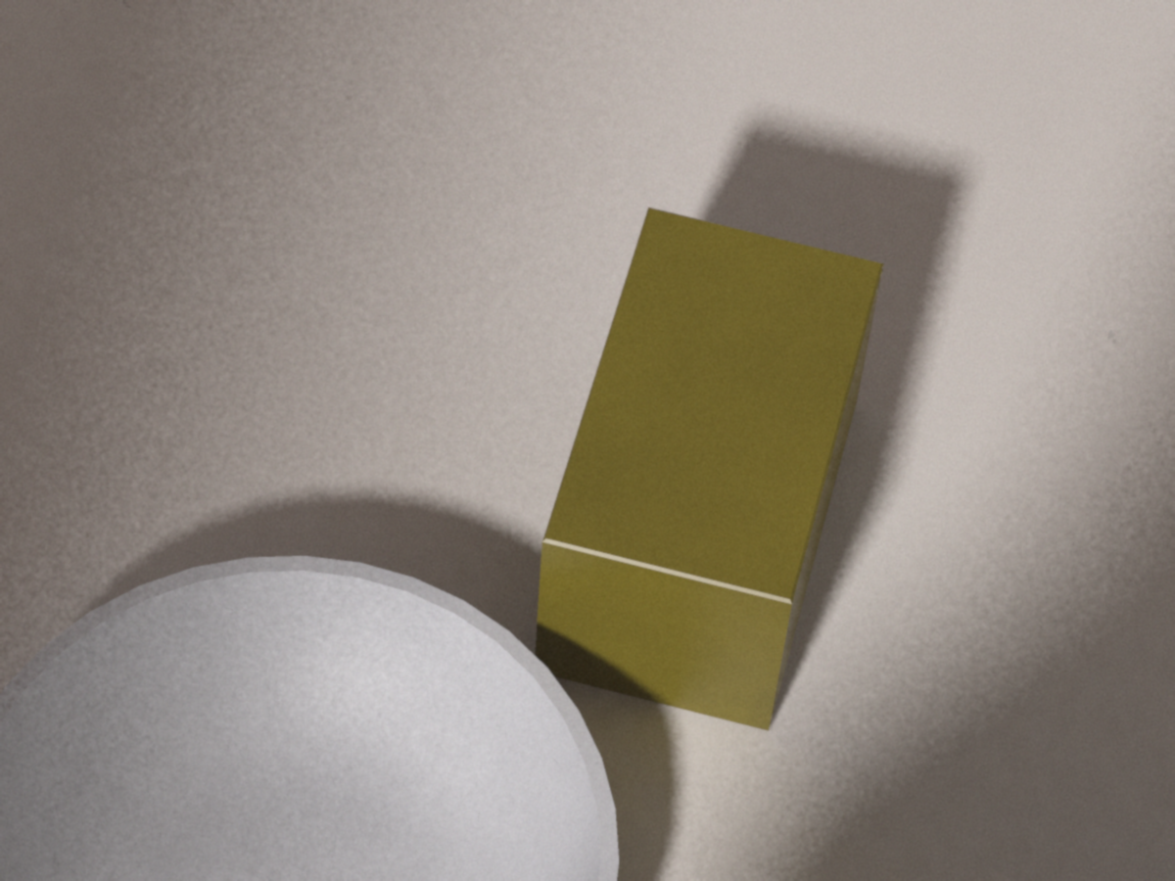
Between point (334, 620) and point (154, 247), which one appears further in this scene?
point (154, 247)

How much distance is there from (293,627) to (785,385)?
0.096 metres

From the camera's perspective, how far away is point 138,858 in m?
0.617

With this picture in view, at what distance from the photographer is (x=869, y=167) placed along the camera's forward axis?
70.9 centimetres

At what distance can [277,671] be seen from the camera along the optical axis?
0.631 meters

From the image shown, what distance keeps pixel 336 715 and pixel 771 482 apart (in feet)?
0.286

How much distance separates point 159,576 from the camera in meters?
0.652

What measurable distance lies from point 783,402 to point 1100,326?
0.095 meters

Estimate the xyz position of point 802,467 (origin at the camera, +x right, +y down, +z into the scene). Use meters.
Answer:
(0.037, 0.005, 0.616)

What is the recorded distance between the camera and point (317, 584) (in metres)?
0.626

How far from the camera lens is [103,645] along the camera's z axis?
62.0 centimetres

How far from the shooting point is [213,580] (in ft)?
2.046

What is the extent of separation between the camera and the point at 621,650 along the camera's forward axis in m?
0.630

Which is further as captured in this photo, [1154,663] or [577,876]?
[1154,663]

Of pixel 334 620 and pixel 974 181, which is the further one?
pixel 974 181

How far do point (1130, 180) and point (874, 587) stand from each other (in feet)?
0.356

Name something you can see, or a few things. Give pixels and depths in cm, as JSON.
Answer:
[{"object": "block", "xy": [704, 468], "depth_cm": 61.5}]

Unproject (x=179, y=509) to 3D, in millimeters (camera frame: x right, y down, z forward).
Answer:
(-75, 13, 660)
